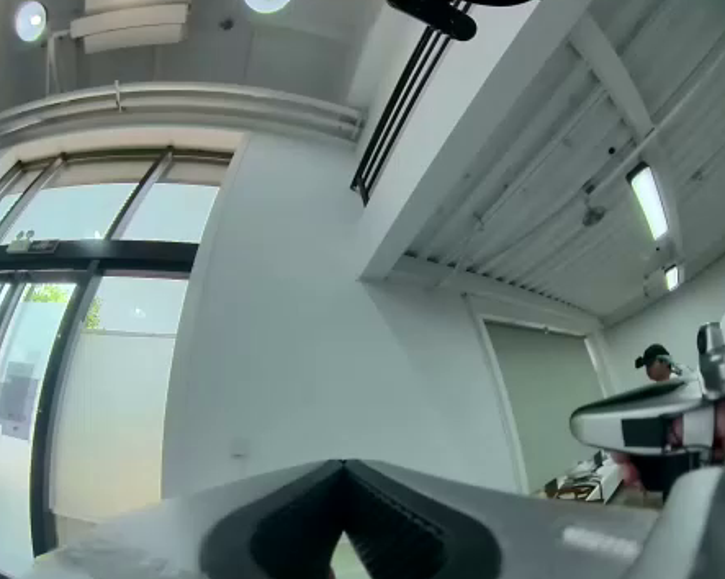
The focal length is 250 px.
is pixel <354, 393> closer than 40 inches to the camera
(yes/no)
No
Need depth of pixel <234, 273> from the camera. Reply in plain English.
The estimated depth of pixel <234, 273> from the camera is 150.5 centimeters.
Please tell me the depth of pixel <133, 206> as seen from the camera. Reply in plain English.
The z-distance from the camera to pixel <133, 206> is 184.2 centimeters.
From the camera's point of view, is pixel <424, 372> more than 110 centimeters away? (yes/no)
Yes
